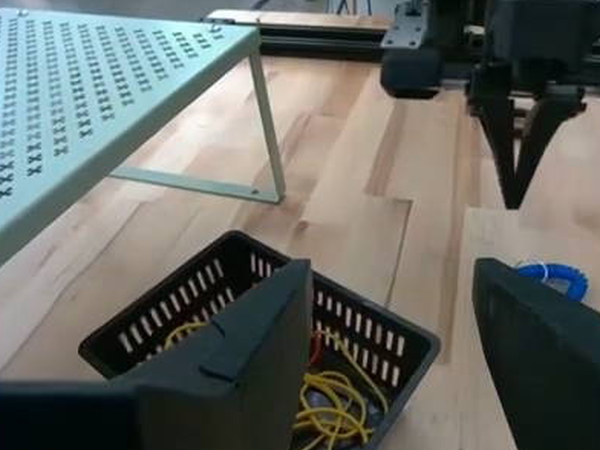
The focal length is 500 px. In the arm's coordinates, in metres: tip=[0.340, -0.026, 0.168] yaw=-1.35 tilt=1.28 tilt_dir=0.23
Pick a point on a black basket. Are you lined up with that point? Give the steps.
Black basket: at (394, 346)
Where the gripper would land if lowered vertically: below the image
Gap right in the image ≈ 0.008 m
Gap up in the image ≈ 0.086 m
Image right, in the arm's axes = (cos(yaw), sin(yaw)) = (cos(-1.35), sin(-1.35)) = (0.219, -0.976)
Image up, in the arm's axes = (-sin(yaw), cos(yaw)) = (0.976, 0.219)
Move = gap right * image right + gap up * image up = 0.008 * (0.219, -0.976) + 0.086 * (0.976, 0.219) = (0.086, 0.011) m
Goal = tip + move = (0.340, -0.026) + (0.086, 0.011) = (0.426, -0.015) m
Distance to move = sqrt(0.086^2 + 0.011^2) = 0.087 m
Lined up (within 0.02 m)? 0.087 >= 0.02, so no
